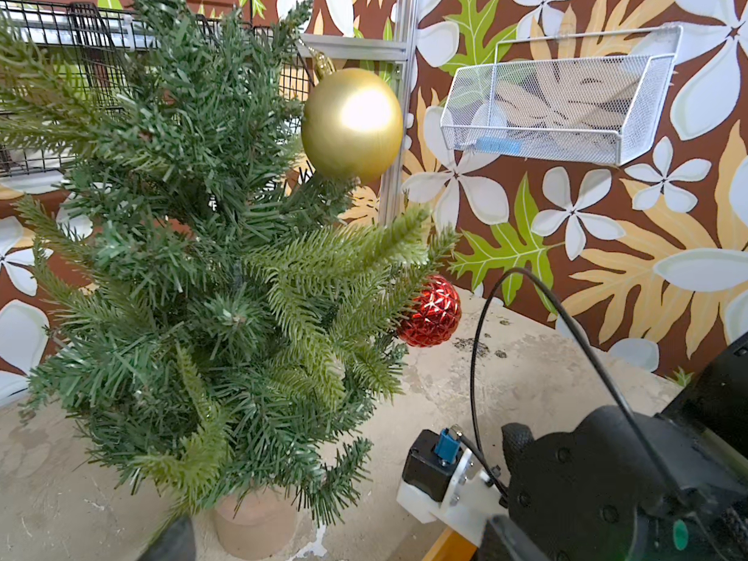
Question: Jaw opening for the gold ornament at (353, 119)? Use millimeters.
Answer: Maybe 53 millimeters.

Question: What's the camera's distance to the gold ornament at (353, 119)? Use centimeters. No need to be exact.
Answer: About 21 centimeters from the camera.

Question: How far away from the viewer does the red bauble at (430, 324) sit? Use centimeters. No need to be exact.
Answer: Roughly 30 centimeters from the viewpoint.

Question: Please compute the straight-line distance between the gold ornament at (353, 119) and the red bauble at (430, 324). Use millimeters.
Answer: They're about 148 millimeters apart.

